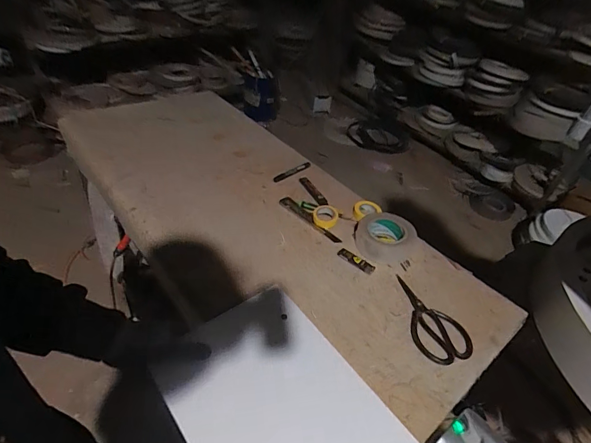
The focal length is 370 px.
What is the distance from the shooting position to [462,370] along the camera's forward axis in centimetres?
61.1

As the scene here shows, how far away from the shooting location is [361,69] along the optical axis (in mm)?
2610

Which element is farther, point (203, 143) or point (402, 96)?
point (402, 96)

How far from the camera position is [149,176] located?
0.88 metres

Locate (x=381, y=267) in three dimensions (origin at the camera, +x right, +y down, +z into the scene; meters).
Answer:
(0.181, 0.096, 0.775)

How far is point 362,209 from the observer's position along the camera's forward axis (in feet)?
2.98

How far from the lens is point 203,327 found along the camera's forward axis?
0.60m

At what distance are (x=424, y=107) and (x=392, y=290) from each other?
1.93 meters

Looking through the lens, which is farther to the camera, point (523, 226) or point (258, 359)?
point (523, 226)

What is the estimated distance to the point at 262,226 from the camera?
85.1 centimetres

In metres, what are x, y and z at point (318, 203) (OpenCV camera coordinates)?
(0.057, -0.044, 0.929)

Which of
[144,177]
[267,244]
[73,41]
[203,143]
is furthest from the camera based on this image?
[73,41]

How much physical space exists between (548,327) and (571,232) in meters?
0.22

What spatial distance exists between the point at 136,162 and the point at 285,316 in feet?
1.78

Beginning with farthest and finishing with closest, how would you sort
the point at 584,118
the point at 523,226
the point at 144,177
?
the point at 523,226 → the point at 144,177 → the point at 584,118

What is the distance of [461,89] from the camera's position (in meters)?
2.10

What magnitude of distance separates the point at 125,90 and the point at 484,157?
7.797 ft

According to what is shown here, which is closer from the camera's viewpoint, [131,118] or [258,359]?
[258,359]

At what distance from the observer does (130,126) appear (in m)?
1.02

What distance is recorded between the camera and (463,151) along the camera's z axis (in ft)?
7.49

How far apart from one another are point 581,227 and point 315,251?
58.4 centimetres

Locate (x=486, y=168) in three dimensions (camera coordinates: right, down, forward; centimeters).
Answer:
(115.6, -32.4, 224.4)

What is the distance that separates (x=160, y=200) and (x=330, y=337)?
0.50m
